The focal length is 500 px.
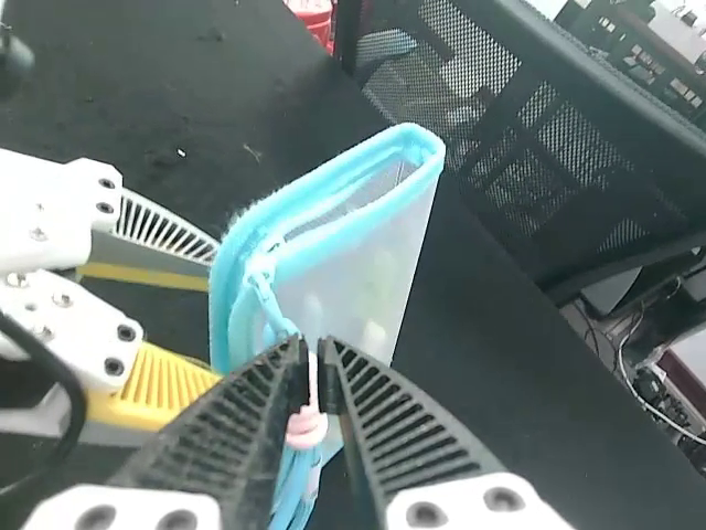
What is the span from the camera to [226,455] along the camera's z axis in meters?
0.08

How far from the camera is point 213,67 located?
0.49 meters

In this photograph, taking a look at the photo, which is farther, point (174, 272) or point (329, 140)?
point (329, 140)

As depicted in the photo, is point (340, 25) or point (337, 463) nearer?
point (337, 463)

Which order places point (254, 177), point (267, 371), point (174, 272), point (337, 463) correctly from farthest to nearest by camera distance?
point (254, 177)
point (337, 463)
point (174, 272)
point (267, 371)

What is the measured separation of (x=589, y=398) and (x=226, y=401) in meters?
0.43

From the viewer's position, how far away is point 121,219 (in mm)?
169

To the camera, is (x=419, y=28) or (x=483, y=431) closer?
(x=483, y=431)

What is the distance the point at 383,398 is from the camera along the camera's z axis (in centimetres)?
10.3

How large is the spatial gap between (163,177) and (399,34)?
297mm

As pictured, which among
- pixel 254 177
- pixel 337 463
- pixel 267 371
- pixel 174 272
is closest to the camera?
pixel 267 371

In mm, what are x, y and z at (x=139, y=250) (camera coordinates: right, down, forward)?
(-72, -3, 174)

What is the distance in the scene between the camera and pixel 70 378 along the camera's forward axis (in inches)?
4.75

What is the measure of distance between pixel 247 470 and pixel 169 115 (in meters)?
0.41

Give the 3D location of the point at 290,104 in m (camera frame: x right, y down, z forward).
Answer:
(-0.057, -0.156, 0.504)

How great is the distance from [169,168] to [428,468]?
0.37 metres

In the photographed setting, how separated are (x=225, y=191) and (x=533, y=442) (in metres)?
0.32

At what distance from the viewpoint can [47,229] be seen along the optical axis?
0.14m

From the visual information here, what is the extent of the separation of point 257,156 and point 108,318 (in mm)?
332

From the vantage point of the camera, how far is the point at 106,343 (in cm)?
12.9

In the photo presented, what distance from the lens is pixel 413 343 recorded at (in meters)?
0.40

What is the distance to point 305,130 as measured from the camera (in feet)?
1.61

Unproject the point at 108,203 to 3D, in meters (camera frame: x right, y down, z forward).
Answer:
(-0.077, -0.018, 0.163)
